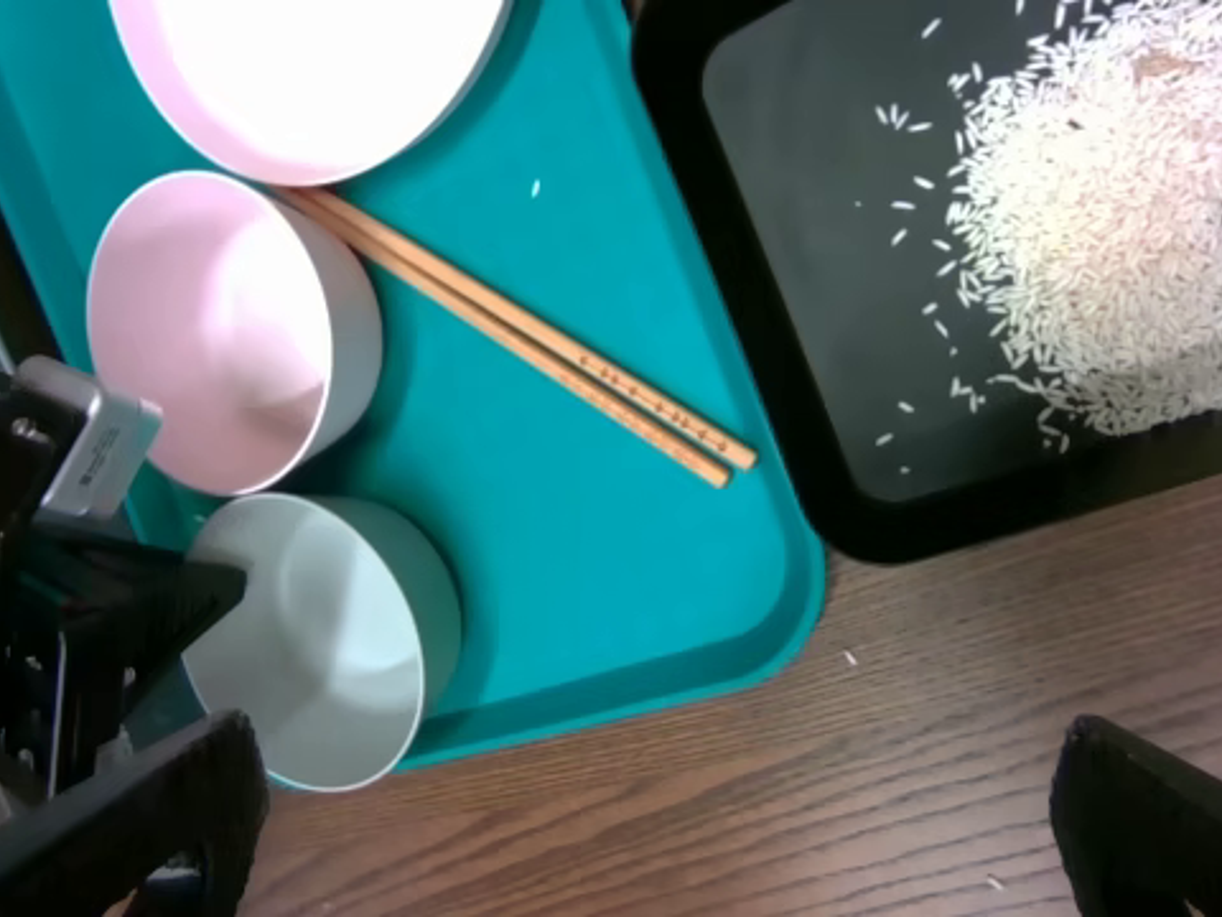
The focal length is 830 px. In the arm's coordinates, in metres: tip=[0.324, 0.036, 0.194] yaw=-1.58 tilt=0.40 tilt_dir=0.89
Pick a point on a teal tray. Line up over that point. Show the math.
Teal tray: pixel (642, 576)
Going straight down, the gripper lands at: (843, 458)
Offset right in the picture ≈ -0.073 m
Offset up in the picture ≈ -0.051 m
Picture right, in the arm's axes = (cos(yaw), sin(yaw)) = (cos(-1.58), sin(-1.58)) = (-0.009, -1.000)
Picture up, in the arm's axes = (-sin(yaw), cos(yaw)) = (1.000, -0.009)
Move = offset right × picture right + offset up × picture up = -0.073 × (-0.009, -1.000) + (-0.051) × (1.000, -0.009) = (-0.050, 0.073) m
Goal = tip + move = (0.324, 0.036) + (-0.050, 0.073) = (0.274, 0.109) m
Distance to move = √((-0.050)² + 0.073²) = 0.088 m
Already lined up (within 0.02 m)? 0.088 ≥ 0.02, so no
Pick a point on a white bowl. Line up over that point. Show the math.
White bowl: pixel (301, 87)
Going straight down, the gripper lands at: (843, 458)
Offset right in the picture ≈ -0.215 m
Offset up in the picture ≈ 0.134 m
Picture right, in the arm's axes = (cos(yaw), sin(yaw)) = (cos(-1.58), sin(-1.58)) = (-0.009, -1.000)
Picture up, in the arm's axes = (-sin(yaw), cos(yaw)) = (1.000, -0.009)
Move = offset right × picture right + offset up × picture up = -0.215 × (-0.009, -1.000) + 0.134 × (1.000, -0.009) = (0.136, 0.214) m
Goal = tip + move = (0.324, 0.036) + (0.136, 0.214) = (0.460, 0.250) m
Distance to move = √(0.136² + 0.214²) = 0.254 m
Already lined up (within 0.02 m)? 0.254 ≥ 0.02, so no
